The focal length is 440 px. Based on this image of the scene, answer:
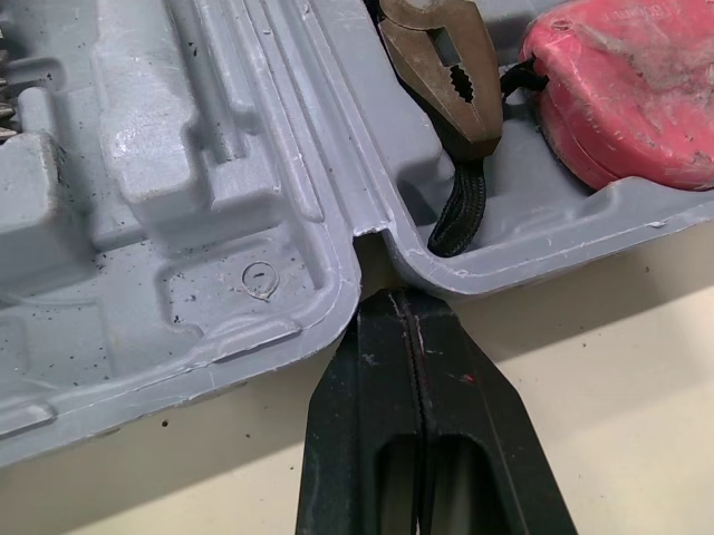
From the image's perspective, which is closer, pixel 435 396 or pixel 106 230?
pixel 435 396

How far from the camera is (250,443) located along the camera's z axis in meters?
0.09

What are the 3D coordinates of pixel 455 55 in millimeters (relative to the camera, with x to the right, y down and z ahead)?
(24, -52, 107)

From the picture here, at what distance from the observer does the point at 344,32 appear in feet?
0.35

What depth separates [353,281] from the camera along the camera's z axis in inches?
3.29

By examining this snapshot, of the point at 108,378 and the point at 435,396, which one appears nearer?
the point at 435,396

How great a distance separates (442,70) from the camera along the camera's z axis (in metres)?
0.10

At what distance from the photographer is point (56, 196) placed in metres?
0.09

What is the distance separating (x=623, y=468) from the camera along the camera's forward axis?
0.308 feet

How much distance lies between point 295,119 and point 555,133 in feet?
0.21

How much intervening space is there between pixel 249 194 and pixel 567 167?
7.8 centimetres

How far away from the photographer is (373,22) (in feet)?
0.36

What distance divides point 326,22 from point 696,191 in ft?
0.31

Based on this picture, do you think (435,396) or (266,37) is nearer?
(435,396)

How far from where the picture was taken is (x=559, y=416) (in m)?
0.10

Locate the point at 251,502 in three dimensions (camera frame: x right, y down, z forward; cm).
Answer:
(-2.1, 4.7, 8.6)

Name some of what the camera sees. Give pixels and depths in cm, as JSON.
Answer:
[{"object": "red tape measure", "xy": [625, 88], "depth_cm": 10.1}]
